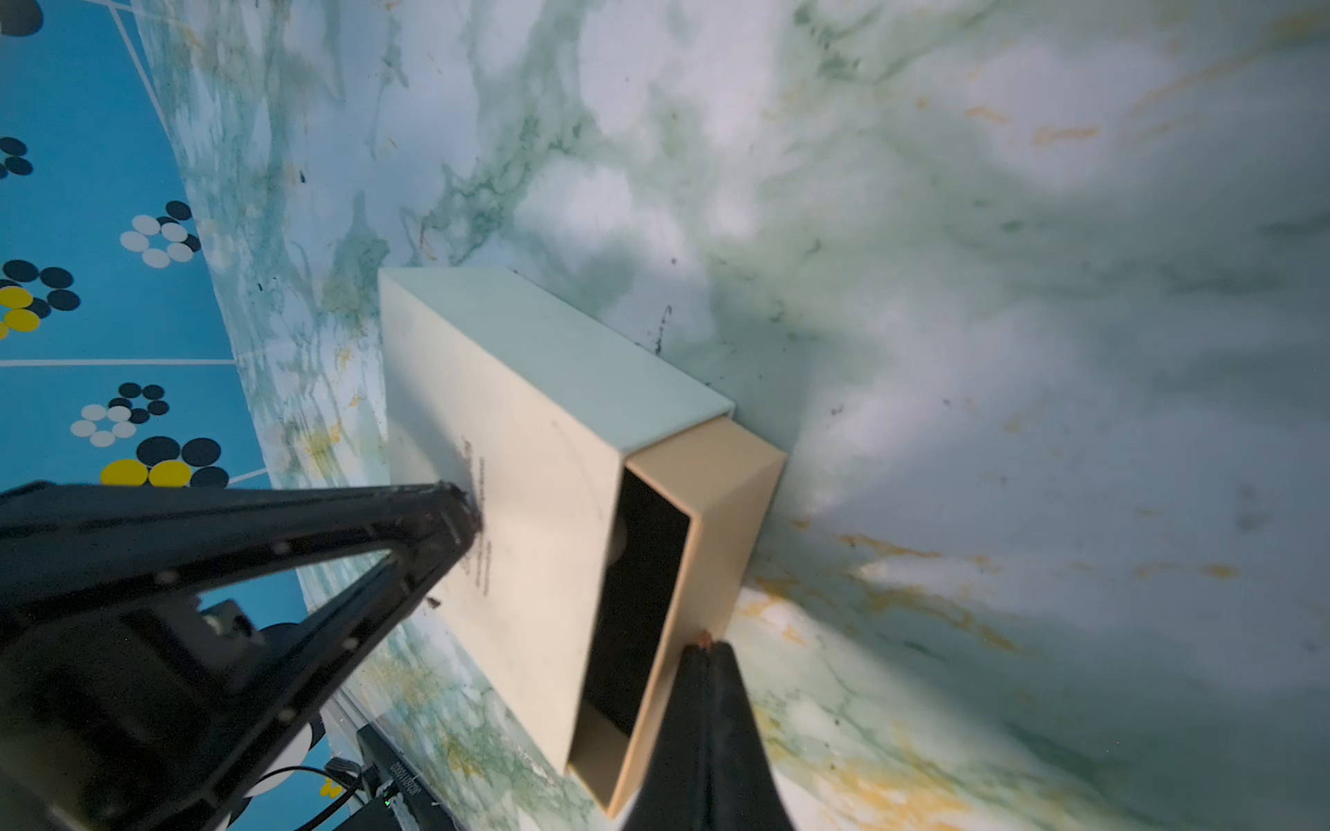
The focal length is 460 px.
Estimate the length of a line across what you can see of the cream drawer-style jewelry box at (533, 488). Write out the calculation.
Real span ~ 9.9 cm
Edge pixels: (451, 629), (622, 337)
Span in pixels = sqrt((622 - 451)**2 + (629 - 337)**2) = 338 px
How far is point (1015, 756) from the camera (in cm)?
8.4
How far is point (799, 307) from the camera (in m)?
0.092
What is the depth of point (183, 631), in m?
0.098
